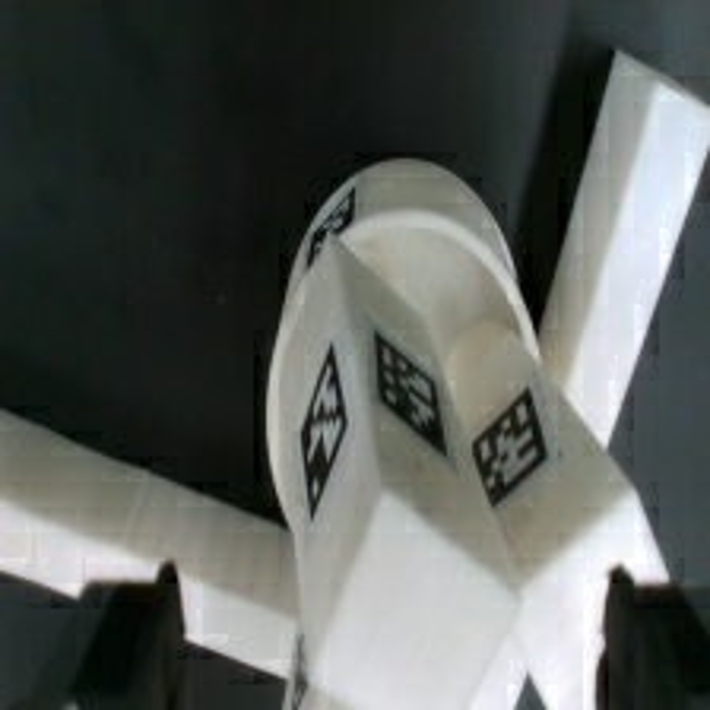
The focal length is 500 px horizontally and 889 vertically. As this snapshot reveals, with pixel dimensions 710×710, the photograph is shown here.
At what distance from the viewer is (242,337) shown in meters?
0.231

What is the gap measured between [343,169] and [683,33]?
125mm

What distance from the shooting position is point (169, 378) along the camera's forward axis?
0.242 m

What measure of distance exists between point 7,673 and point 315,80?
0.315m

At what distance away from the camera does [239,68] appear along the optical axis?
191 mm

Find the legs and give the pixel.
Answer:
(397, 477)

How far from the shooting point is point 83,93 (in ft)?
0.652

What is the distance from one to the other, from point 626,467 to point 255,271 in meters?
0.181

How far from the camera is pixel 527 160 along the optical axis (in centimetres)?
19.4

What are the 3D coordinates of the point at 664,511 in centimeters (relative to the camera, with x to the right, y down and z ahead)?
(14.9, 4.5, 24.6)

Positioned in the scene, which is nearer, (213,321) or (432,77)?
(432,77)

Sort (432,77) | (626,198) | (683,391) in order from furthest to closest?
(683,391) > (432,77) > (626,198)

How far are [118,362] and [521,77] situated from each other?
0.634 feet

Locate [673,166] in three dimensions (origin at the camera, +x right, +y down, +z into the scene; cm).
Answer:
(10.0, -3.3, 16.1)

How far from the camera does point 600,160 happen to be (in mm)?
177

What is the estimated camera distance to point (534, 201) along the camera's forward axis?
200mm

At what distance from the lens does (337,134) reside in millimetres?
197

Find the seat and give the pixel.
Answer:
[419, 229]

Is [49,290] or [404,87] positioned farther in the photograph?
[49,290]
